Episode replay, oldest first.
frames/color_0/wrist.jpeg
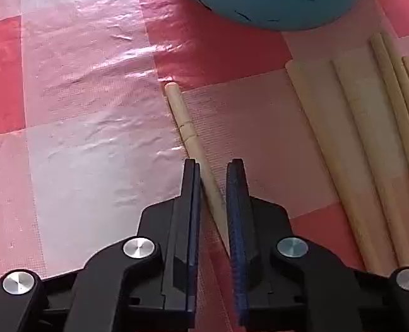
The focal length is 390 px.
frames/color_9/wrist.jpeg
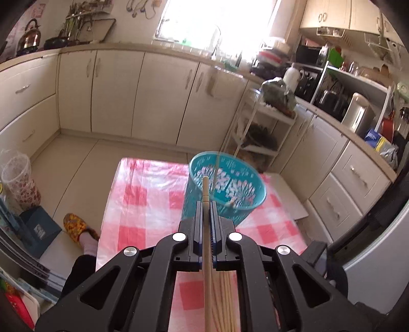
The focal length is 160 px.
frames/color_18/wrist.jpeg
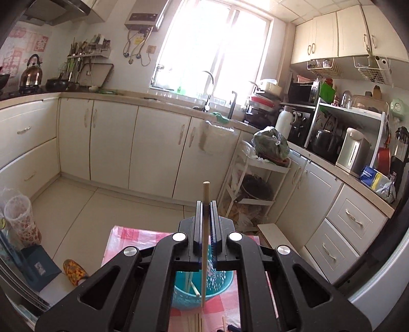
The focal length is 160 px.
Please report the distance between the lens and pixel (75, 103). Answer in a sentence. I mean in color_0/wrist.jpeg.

The distance between the lens and pixel (75, 103) is 14.2 centimetres.

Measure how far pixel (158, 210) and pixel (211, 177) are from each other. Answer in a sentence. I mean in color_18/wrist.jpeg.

Going straight from pixel (158, 210) to pixel (211, 177) covers 49.9 centimetres.

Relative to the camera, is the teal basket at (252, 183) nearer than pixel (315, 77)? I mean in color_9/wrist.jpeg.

yes

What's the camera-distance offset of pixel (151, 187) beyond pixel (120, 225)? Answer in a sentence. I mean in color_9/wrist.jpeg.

The extra depth of pixel (151, 187) over pixel (120, 225) is 11.0 centimetres.

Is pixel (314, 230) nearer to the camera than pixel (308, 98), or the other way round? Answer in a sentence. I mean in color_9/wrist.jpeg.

Comparing how far pixel (308, 98) and pixel (314, 230) are from the camera, the nearer is pixel (314, 230).

